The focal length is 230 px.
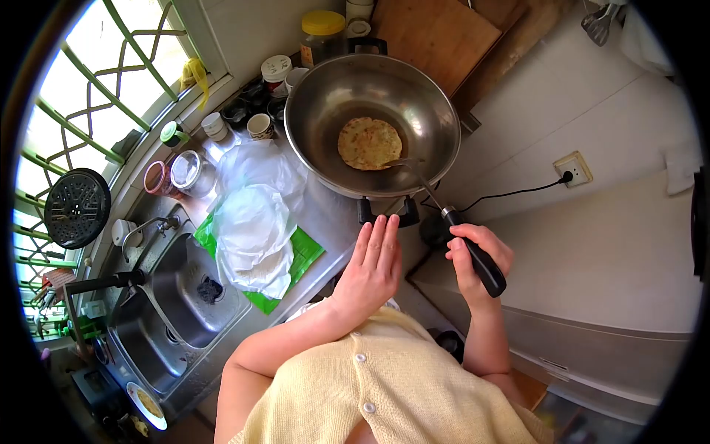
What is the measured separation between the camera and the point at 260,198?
0.502 metres

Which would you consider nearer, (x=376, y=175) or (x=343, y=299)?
(x=343, y=299)

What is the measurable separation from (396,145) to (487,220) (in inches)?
29.28

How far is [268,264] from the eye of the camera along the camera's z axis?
0.514 m

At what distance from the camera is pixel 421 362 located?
22.5 centimetres

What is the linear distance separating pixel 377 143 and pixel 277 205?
0.276 metres

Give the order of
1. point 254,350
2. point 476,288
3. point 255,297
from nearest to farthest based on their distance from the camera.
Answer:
point 476,288
point 254,350
point 255,297

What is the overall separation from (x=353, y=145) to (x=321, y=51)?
33.0cm

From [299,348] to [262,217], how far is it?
32.8 cm

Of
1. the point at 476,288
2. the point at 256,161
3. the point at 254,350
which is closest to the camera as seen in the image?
the point at 476,288

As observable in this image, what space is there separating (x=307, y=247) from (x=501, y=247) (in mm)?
435

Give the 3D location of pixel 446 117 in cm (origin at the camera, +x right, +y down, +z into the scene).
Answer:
(17.6, -22.2, 41.3)

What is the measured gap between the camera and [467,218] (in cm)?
110.9

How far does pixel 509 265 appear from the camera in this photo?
0.716 ft

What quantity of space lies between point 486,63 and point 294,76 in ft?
1.654

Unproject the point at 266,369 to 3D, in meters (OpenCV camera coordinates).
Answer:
(-0.135, 0.206, 0.256)

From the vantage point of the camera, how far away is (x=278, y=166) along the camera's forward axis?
557mm

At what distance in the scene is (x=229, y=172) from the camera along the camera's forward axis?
20.65 inches

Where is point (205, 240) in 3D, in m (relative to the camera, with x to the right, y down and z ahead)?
(-0.405, 0.042, 0.491)

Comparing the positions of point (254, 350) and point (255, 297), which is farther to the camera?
point (255, 297)

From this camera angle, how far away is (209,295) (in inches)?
25.18

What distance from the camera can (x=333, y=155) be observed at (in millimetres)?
510

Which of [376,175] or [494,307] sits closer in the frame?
[494,307]
